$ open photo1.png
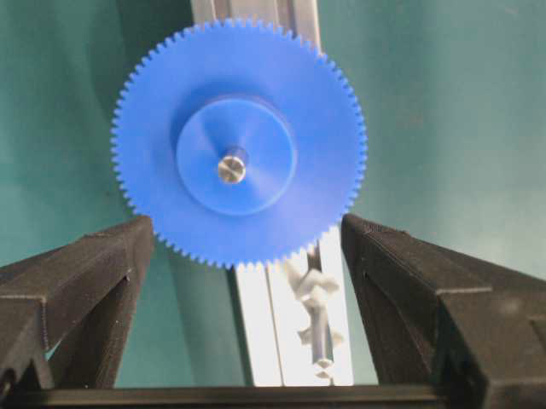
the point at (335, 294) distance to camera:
0.292 m
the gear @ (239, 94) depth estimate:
0.240 m
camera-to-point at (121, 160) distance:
0.255 m
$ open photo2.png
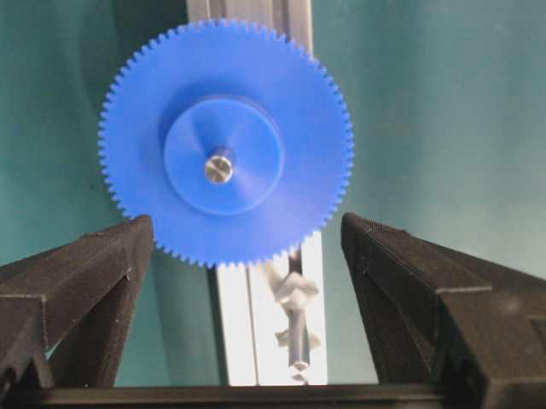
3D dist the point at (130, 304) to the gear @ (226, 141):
0.112 m
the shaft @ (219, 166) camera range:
0.228 m
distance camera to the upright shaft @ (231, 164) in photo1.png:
0.228 m
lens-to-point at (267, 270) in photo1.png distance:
0.295 m
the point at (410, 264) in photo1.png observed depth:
0.112 m
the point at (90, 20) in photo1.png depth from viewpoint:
0.280 m
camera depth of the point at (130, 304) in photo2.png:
0.145 m
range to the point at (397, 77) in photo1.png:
0.281 m
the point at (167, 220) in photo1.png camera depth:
0.263 m
